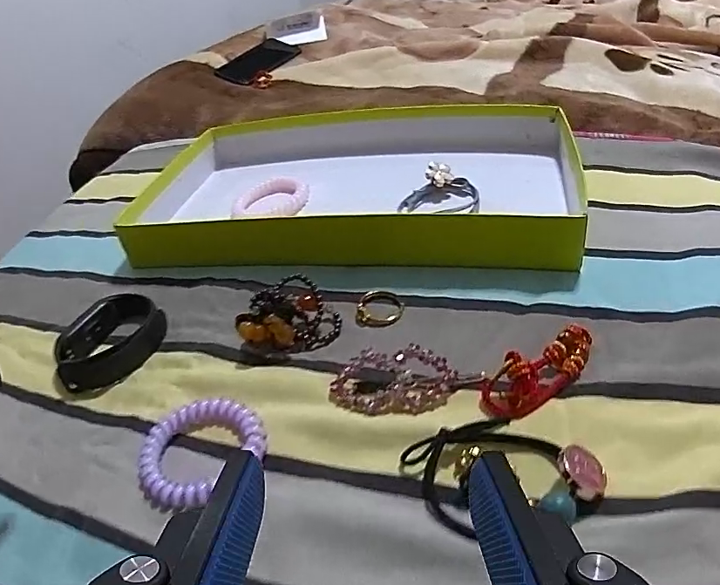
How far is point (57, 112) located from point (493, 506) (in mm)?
1661

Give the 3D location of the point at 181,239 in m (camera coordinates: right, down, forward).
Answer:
(-0.104, -0.032, 0.303)

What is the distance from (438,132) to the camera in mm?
378

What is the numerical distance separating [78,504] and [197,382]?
77 millimetres

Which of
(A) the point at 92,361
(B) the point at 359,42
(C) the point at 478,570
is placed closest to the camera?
(C) the point at 478,570

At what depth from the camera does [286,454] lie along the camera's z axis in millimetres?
196

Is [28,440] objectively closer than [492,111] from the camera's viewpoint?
Yes

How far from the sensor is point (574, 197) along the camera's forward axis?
280 mm

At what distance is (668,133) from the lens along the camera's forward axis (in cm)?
52.4

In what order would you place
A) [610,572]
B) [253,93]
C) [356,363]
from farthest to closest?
[253,93] > [356,363] > [610,572]

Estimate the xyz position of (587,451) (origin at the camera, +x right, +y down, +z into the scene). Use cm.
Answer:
(8.2, 5.6, 17.5)

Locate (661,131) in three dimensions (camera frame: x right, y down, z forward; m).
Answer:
(0.345, -0.192, 0.531)

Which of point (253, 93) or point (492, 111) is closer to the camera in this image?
point (492, 111)

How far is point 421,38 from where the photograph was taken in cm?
91.3

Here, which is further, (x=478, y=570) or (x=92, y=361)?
(x=92, y=361)

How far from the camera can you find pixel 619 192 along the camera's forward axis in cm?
31.2

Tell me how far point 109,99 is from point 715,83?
1.578 metres

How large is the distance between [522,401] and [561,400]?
0.016m

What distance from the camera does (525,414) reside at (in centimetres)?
19.3

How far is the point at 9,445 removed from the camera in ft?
0.716

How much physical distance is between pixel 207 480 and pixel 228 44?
0.976m

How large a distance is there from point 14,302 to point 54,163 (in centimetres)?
132.4

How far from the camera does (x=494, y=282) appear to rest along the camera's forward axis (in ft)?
0.852
